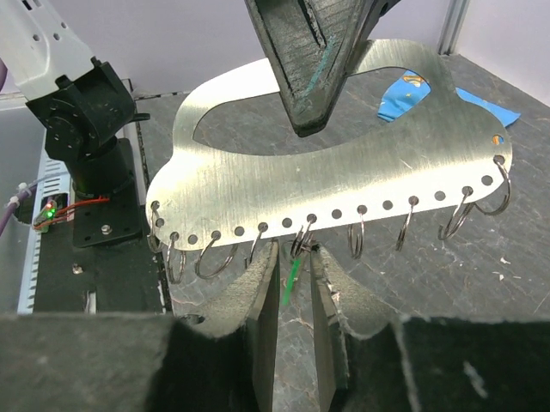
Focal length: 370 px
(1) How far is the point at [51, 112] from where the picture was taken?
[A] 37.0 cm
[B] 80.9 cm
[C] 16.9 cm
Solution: A
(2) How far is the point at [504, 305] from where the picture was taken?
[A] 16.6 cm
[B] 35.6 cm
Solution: B
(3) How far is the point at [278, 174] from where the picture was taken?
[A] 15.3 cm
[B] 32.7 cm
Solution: A
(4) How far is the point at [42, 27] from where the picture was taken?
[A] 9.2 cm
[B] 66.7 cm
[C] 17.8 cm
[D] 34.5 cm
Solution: D
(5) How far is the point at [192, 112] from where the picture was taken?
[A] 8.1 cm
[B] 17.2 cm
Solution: B
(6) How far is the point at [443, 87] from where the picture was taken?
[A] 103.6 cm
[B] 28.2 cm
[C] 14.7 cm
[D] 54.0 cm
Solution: C
